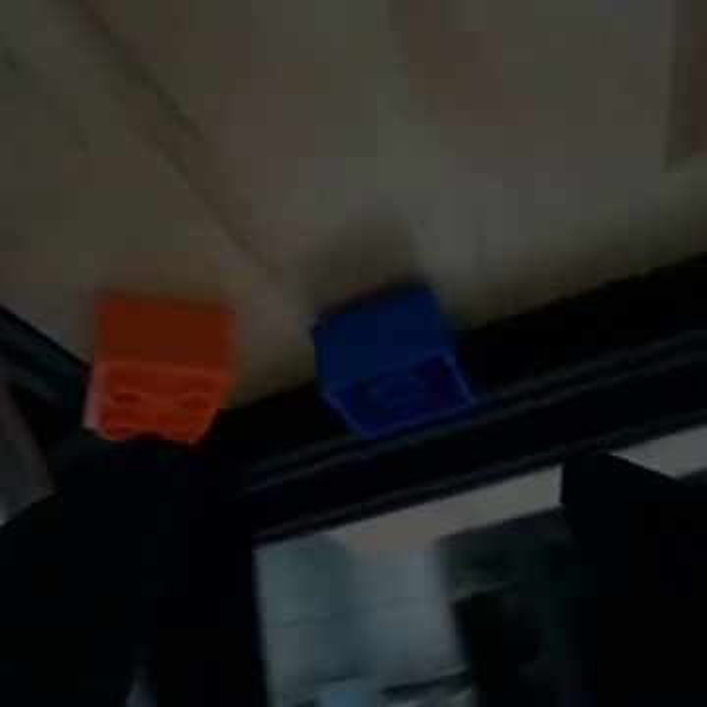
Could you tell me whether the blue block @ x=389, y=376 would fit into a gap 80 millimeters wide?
Yep
